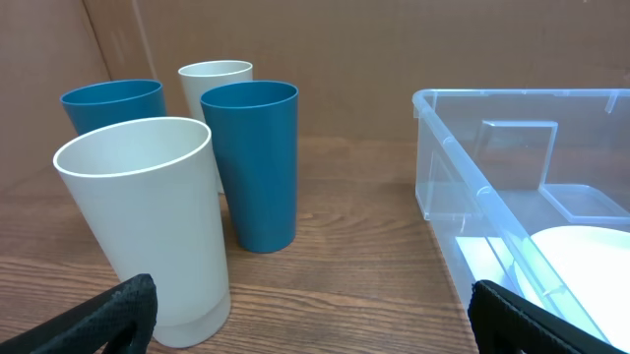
How far would the fingers have to move in a straight line to touch the blue cup at x=250, y=107? Report lengths in m.
0.190 m.
Which one is closer to the fingertips here, the white cup at x=160, y=220 or the container at x=524, y=171?
The white cup.
